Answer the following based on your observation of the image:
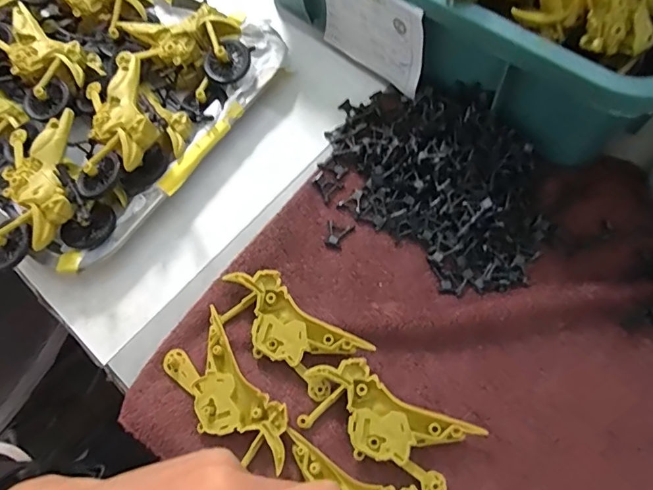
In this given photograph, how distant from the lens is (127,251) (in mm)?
344

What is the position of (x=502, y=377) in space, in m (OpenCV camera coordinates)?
(0.110, 0.083, 0.285)

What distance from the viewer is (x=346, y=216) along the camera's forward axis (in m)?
0.337

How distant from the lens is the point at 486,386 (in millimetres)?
284

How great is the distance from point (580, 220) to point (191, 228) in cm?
28.3

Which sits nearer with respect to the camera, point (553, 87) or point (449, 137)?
point (553, 87)

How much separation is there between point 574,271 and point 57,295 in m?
0.368

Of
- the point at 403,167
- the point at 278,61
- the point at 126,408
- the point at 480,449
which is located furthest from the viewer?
the point at 278,61

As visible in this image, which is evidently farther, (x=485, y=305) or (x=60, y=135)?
(x=60, y=135)

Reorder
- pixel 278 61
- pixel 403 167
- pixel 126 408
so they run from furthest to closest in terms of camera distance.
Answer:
1. pixel 278 61
2. pixel 403 167
3. pixel 126 408

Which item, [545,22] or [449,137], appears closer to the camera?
[545,22]

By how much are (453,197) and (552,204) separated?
0.074 m

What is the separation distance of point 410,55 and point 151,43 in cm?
20.8

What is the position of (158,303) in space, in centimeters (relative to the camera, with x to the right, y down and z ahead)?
(-12.0, 4.2, 32.5)

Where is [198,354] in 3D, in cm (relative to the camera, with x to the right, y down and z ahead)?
(-8.6, 7.3, 30.5)

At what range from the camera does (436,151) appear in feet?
1.073

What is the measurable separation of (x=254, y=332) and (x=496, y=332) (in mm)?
156

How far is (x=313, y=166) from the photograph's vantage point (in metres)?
0.355

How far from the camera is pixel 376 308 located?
0.302 m

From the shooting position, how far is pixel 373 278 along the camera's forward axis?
31.8cm

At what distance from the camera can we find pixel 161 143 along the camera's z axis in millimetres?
350

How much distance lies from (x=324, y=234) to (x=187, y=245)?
0.103 metres

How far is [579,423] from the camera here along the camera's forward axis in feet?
0.896
